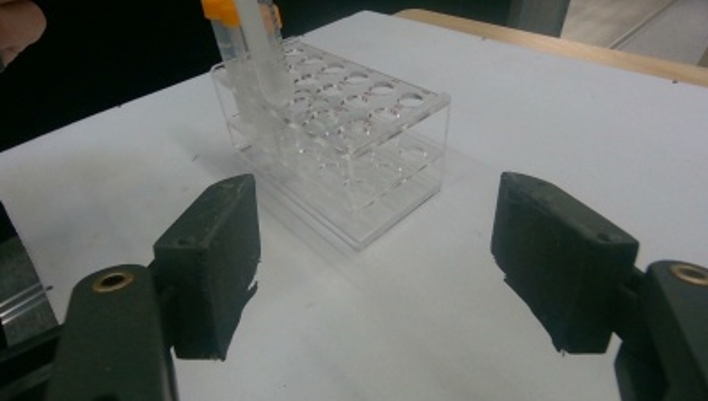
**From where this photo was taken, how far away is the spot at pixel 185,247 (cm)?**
In this image, the depth of the spot at pixel 185,247 is roughly 6.9 cm.

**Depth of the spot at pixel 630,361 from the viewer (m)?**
The estimated depth of the spot at pixel 630,361 from the camera is 0.067 m.

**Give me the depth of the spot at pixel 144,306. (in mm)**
Looking through the camera, the spot at pixel 144,306 is about 61 mm away.

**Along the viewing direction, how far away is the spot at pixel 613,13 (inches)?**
The spot at pixel 613,13 appears at a camera distance of 97.4 in.

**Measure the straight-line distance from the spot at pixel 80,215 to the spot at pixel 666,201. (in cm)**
A straight line from the spot at pixel 80,215 to the spot at pixel 666,201 would be 40.5 cm long.

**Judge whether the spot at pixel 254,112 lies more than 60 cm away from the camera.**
No

